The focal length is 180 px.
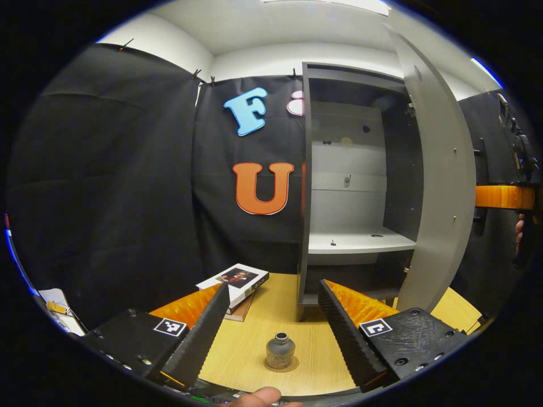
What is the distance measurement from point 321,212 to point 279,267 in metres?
0.43

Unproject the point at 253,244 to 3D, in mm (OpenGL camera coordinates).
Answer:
(-95, -244, -925)

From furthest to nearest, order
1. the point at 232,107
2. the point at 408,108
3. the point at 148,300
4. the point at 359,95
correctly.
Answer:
the point at 232,107 → the point at 148,300 → the point at 359,95 → the point at 408,108

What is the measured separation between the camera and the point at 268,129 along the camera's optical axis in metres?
0.90

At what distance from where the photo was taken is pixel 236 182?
92.7cm

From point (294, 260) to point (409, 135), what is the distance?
0.83 m

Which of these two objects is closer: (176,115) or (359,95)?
(359,95)

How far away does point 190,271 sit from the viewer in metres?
0.90

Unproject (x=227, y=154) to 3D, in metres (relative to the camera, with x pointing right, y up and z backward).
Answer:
(-0.239, 0.301, -0.930)

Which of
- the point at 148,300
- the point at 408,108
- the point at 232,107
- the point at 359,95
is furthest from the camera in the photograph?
the point at 232,107

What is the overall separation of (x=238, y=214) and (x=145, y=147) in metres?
0.61

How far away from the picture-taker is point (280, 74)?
86.2 centimetres

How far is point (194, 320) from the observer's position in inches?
3.18

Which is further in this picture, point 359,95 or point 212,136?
point 212,136

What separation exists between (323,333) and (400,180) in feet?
2.14

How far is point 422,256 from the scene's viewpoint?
1.153ft

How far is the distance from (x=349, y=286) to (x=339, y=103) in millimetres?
841

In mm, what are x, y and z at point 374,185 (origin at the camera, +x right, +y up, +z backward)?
(425, 85, -657)

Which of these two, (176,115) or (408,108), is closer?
(408,108)

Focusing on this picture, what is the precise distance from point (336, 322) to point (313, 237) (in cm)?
47.2

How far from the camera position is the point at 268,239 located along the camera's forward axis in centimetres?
90.9

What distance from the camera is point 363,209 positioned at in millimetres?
675

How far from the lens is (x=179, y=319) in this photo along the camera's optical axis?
0.08m
